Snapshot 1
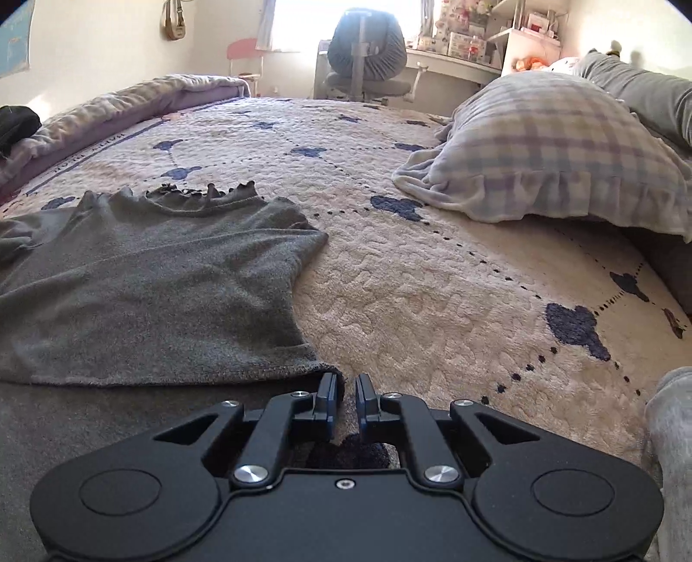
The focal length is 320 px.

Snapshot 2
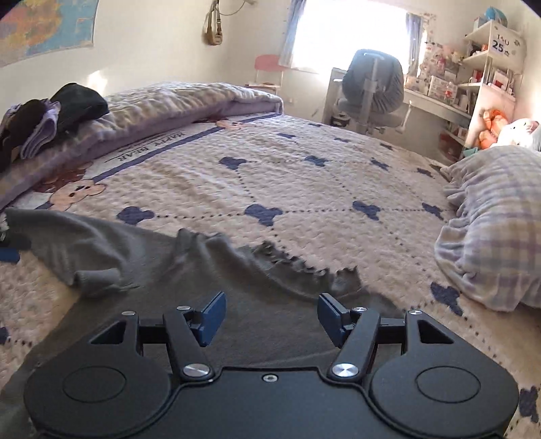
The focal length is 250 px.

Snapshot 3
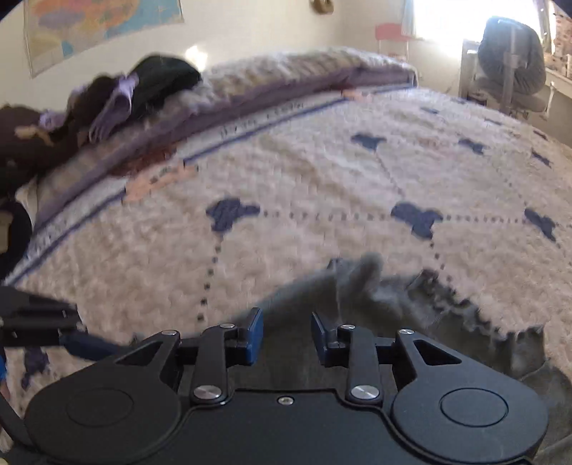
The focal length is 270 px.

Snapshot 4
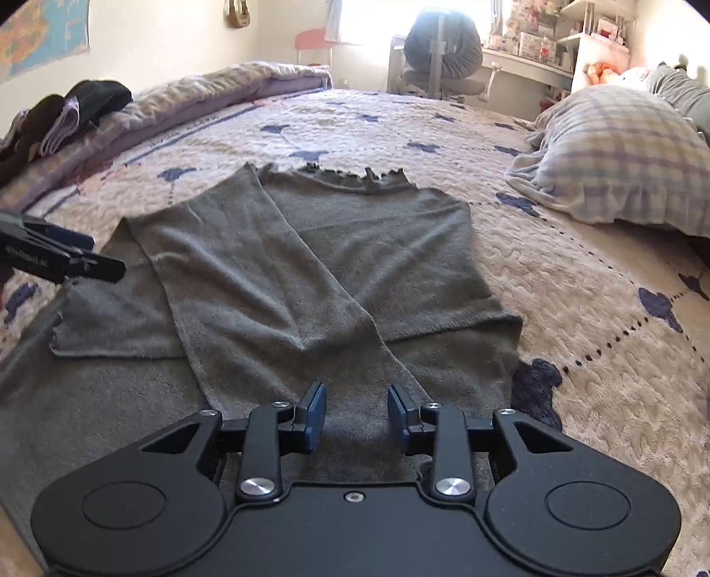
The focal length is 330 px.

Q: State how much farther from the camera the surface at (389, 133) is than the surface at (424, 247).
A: 32.9 centimeters
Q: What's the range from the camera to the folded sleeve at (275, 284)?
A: 23.8 centimeters
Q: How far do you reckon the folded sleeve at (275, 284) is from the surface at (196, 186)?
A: 24.8 centimeters
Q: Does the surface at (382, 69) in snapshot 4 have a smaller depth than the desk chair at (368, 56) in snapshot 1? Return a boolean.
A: False
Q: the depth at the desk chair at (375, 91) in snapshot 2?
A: 121.0 centimeters
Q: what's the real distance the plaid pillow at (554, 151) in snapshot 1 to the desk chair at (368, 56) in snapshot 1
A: 134.4 centimeters
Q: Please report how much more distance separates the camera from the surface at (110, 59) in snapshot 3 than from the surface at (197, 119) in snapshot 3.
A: 51.7 centimeters
